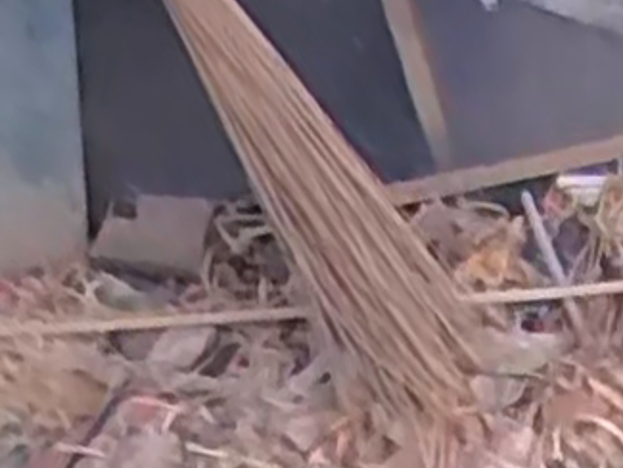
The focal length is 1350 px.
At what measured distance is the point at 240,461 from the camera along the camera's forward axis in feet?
3.257

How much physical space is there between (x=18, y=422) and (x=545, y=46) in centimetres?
51.6

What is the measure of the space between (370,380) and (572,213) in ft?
0.850

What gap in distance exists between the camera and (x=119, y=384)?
1.144m

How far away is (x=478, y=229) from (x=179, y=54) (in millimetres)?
283

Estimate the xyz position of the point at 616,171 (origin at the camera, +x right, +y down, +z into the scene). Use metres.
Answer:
(0.264, -0.053, 1.155)

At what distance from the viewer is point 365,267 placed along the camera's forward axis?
3.363ft

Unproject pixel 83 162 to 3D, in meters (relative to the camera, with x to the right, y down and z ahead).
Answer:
(-0.195, -0.064, 1.230)

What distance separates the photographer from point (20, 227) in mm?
1254

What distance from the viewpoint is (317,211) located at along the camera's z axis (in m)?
1.031

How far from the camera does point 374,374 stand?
0.992 meters

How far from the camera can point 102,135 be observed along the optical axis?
47.81 inches

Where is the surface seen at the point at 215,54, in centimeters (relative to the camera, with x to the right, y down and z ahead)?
(-7.3, -13.9, 106.8)

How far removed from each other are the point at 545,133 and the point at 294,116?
23.8 cm

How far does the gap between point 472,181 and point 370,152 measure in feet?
0.322

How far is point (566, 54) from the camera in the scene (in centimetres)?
113.2

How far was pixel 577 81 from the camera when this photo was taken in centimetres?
113.6

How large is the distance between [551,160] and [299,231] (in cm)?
27.0
